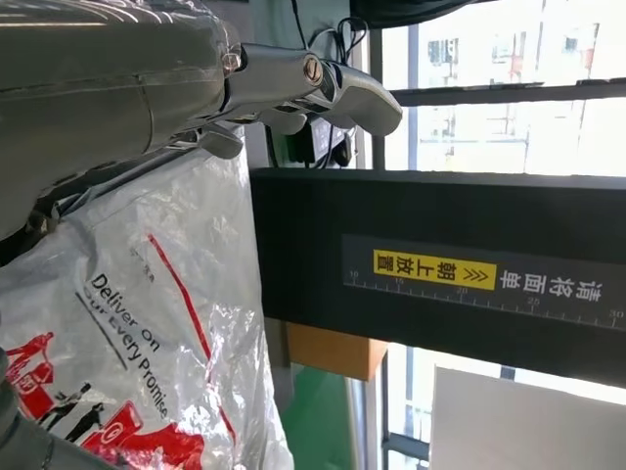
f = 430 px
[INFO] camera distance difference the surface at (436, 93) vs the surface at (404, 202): 239.9 cm.
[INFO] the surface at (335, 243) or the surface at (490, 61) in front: The surface at (335, 243).
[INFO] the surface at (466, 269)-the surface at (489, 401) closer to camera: The surface at (466, 269).
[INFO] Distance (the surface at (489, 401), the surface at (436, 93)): 181.1 cm.
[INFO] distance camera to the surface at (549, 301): 29.1 cm.
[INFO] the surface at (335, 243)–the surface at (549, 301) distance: 15.4 cm.
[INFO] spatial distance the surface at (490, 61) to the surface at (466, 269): 268.8 cm.
